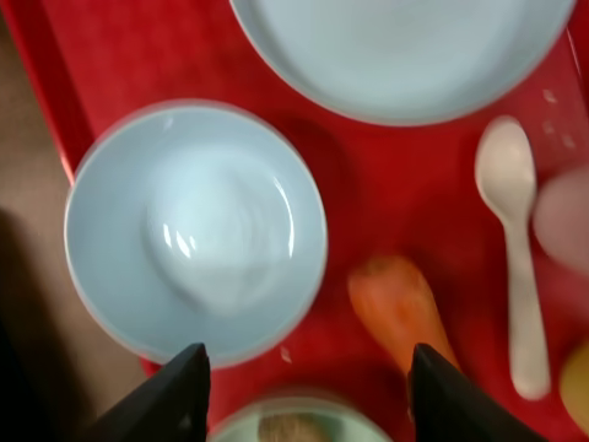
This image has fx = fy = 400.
Of the spoon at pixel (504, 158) and the red tray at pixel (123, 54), the fingers are closer to the spoon.
Measured against the claw, the bowl at pixel (196, 221) lies left.
